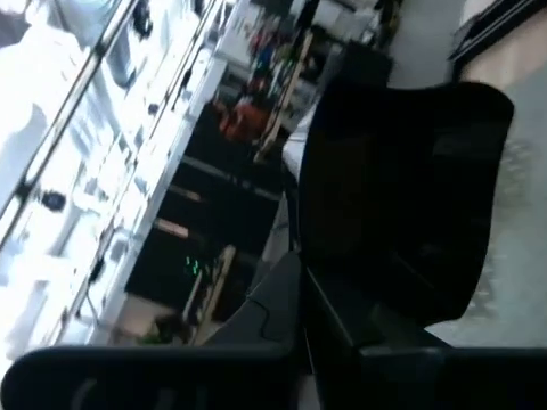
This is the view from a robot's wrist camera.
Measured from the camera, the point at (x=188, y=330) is 313 cm away.
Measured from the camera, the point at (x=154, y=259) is 432 cm away.
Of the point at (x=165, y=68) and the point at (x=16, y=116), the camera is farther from the point at (x=165, y=68).
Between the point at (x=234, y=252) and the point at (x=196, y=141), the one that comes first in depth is the point at (x=234, y=252).
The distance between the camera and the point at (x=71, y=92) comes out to 287 cm.
